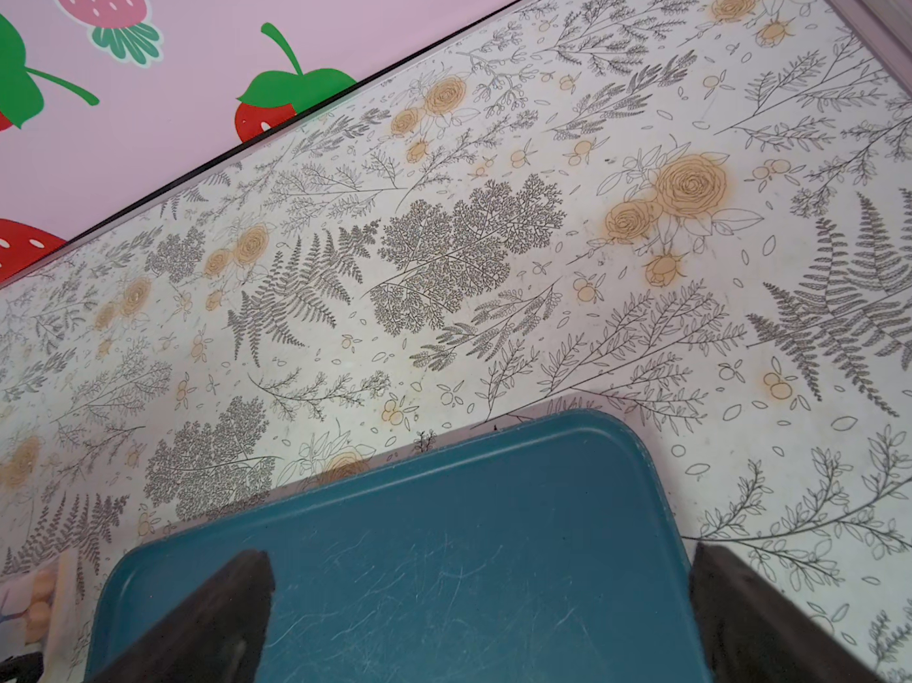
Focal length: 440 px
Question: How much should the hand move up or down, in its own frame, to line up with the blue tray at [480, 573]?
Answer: 4.8 in down

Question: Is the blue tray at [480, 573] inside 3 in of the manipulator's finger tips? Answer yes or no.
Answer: no

